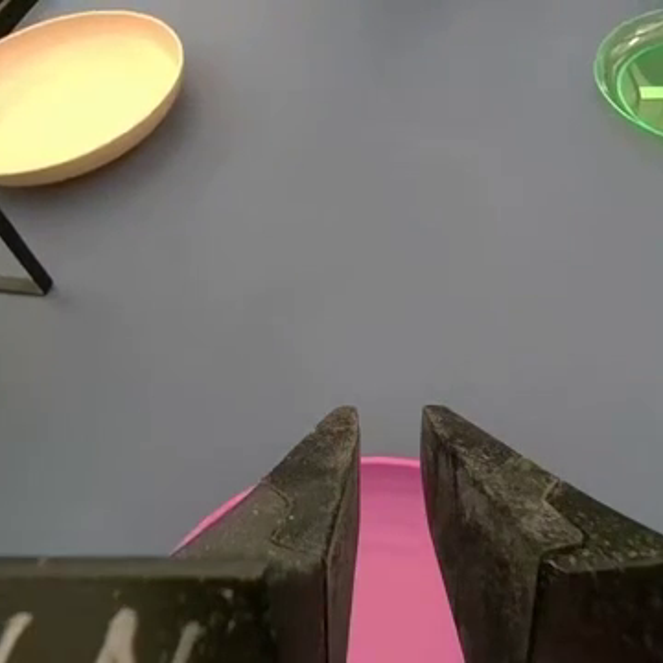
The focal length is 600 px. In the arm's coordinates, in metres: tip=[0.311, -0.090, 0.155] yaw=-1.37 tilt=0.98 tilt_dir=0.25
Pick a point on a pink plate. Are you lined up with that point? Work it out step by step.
Pink plate: at (402, 625)
Spot straight below the gripper: (395, 617)
Gap right in the image ≈ 0.004 m
Gap up in the image ≈ -0.003 m
Image right, in the arm's axes = (cos(yaw), sin(yaw)) = (cos(-1.37), sin(-1.37)) = (0.199, -0.980)
Image up, in the arm's axes = (-sin(yaw), cos(yaw)) = (0.980, 0.199)
Move = gap right × image right + gap up × image up = 0.004 × (0.199, -0.980) + (-0.003) × (0.980, 0.199) = (-0.002, -0.005) m
New position = tip + move = (0.311, -0.090) + (-0.002, -0.005) = (0.309, -0.095) m
Length of the move = √((-0.002)² + (-0.005)²) = 0.005 m
Lined up (within 0.02 m)? 0.005 < 0.02, so yes
